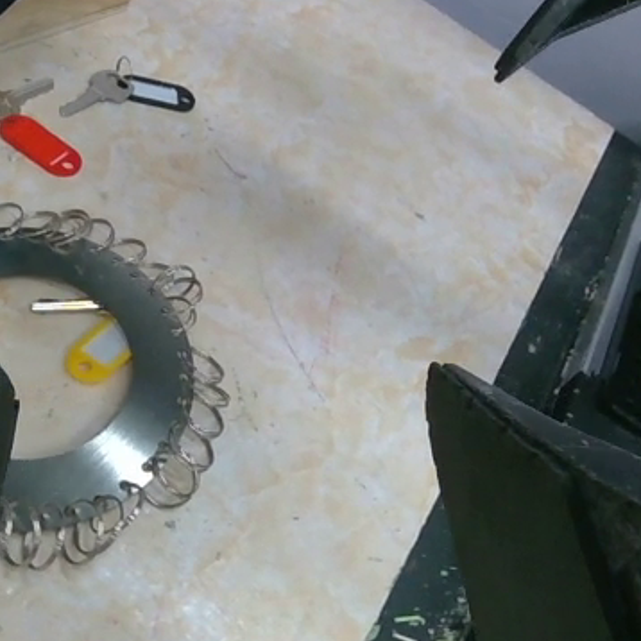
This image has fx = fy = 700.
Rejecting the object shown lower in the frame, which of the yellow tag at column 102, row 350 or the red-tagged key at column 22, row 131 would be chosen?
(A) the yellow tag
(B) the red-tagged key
B
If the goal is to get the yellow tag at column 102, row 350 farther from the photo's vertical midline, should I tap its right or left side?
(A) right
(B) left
A
